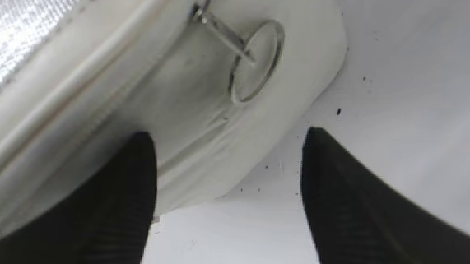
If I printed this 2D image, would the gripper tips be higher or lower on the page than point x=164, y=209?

In the 2D image, the gripper tips appear higher than point x=164, y=209.

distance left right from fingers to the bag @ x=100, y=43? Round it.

It's 3 centimeters left.

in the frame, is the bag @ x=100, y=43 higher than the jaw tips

Yes.

